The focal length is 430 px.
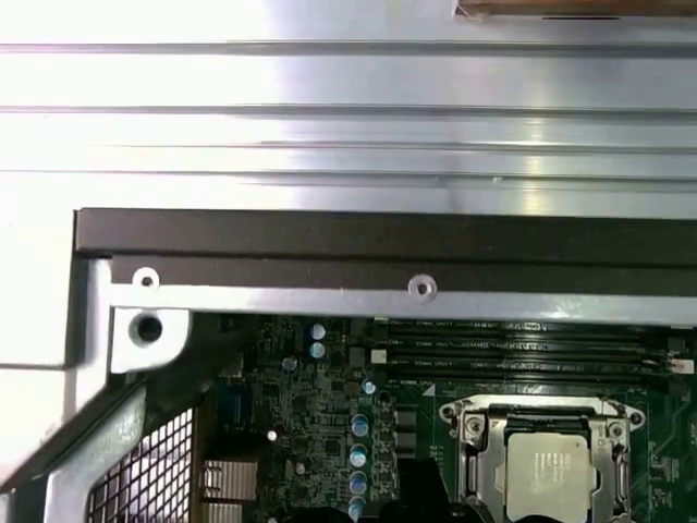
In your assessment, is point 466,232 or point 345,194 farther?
point 345,194

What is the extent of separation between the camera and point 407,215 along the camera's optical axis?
76 mm

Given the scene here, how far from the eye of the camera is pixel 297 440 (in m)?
0.22

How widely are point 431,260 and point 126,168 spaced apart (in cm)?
24.7

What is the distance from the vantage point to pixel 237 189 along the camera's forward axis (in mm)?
260

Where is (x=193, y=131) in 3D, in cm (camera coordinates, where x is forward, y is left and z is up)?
(26.0, 9.5, 8.2)

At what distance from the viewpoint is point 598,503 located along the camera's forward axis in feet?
0.68

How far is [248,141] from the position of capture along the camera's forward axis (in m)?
0.26

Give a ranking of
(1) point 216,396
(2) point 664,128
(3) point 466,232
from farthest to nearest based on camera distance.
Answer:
(2) point 664,128 → (1) point 216,396 → (3) point 466,232

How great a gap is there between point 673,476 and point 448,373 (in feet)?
0.40

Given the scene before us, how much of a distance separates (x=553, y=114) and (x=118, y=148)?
264 millimetres

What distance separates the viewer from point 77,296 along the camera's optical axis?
79mm

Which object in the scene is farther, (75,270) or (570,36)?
(570,36)

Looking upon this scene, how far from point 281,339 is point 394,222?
0.529 feet

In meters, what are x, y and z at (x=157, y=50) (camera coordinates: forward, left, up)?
(0.260, 0.117, 0.132)

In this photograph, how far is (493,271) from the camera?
76 millimetres

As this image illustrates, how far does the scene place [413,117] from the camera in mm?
256

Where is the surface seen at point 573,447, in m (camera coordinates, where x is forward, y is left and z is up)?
(0.207, -0.109, -0.088)

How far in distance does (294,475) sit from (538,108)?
246 millimetres

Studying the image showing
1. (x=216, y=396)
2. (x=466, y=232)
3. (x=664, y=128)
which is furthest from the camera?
(x=664, y=128)

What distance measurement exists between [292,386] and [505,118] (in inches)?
7.73

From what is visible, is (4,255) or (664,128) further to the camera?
(664,128)

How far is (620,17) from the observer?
9.90 inches
